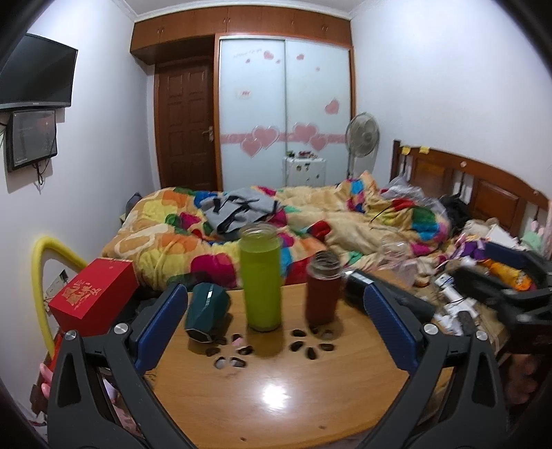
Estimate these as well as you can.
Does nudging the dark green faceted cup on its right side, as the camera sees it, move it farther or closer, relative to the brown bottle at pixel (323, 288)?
farther
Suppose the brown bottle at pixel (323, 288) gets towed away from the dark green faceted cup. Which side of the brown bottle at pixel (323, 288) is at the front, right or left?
right
